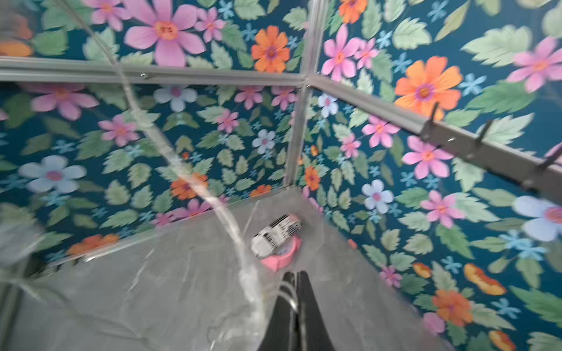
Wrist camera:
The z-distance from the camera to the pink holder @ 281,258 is 508 millimeters.
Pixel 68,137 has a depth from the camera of 401 millimeters.
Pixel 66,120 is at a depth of 387 millimeters.
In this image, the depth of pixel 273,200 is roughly 751 millimeters.
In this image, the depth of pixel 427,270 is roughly 470 millimeters.
